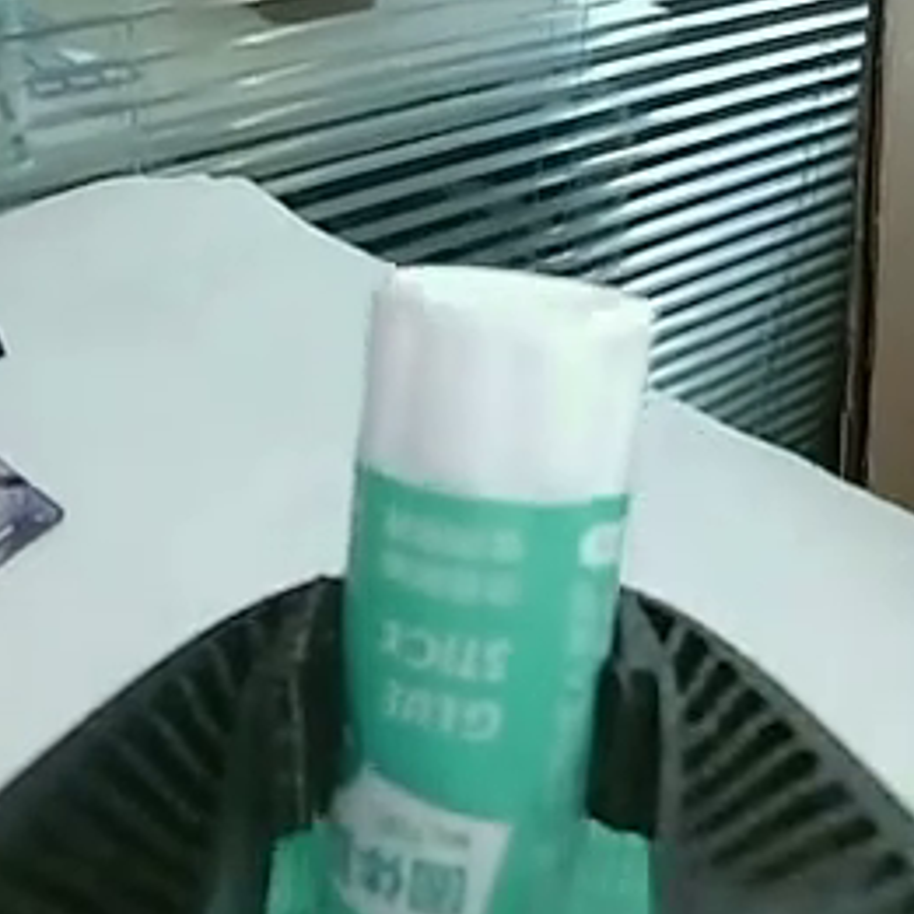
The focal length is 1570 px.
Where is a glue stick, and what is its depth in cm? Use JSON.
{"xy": [485, 551], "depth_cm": 12.3}
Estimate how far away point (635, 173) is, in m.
1.10
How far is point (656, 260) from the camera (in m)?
1.15
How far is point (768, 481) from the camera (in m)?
0.58
